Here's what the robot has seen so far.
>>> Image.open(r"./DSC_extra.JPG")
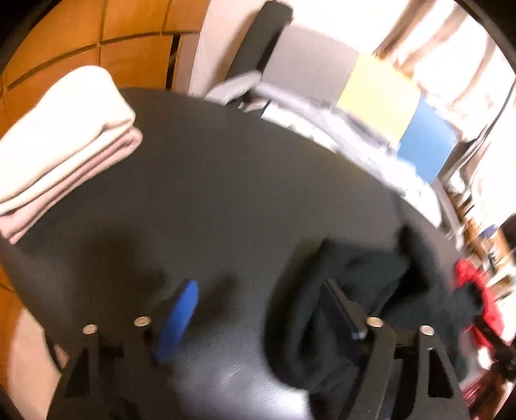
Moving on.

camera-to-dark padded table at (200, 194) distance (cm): 24.2
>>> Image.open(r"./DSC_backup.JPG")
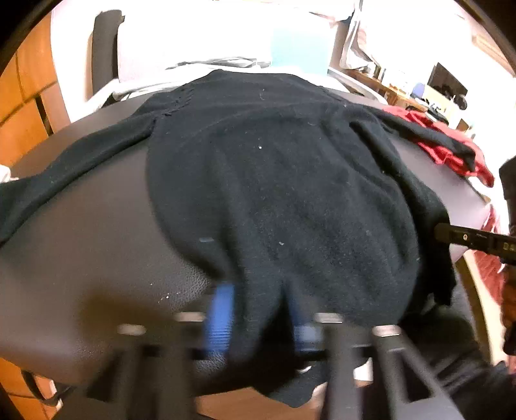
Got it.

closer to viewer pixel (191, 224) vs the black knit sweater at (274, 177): pixel (191, 224)
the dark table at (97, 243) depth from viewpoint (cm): 13.9
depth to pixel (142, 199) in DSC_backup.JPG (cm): 16.8
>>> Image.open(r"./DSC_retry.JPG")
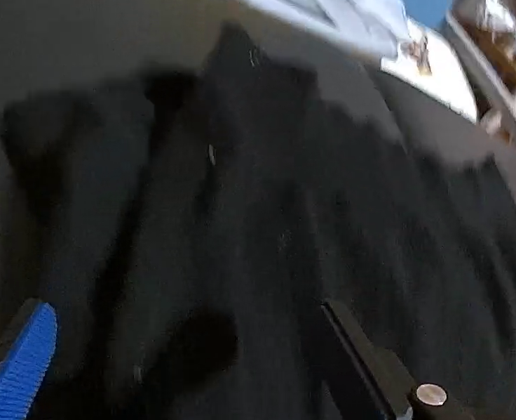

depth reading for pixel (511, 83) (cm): 129.1
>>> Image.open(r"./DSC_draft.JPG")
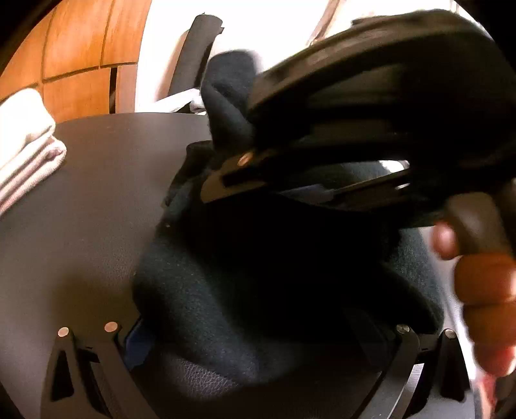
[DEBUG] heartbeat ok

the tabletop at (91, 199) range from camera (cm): 15.3
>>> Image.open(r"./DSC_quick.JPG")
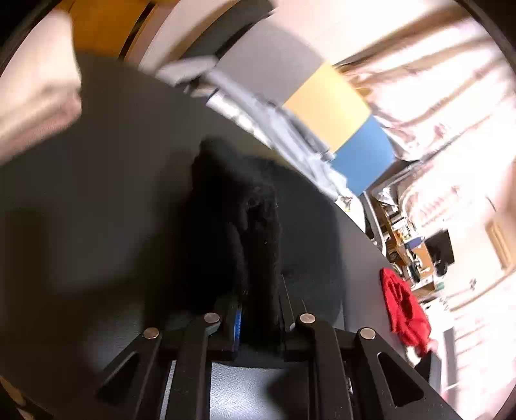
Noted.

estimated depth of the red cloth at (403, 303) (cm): 59.8
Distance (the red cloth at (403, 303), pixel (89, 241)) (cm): 93.4
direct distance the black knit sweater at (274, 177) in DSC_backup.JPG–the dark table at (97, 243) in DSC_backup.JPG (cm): 17.8
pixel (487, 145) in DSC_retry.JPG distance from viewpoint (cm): 55.4
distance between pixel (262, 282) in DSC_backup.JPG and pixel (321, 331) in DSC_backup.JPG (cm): 5.8
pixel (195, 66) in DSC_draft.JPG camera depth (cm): 74.9
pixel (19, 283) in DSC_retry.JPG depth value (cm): 14.6
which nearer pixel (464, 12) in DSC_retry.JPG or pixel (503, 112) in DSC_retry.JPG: pixel (503, 112) in DSC_retry.JPG
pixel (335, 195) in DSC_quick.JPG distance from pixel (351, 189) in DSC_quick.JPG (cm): 40.6
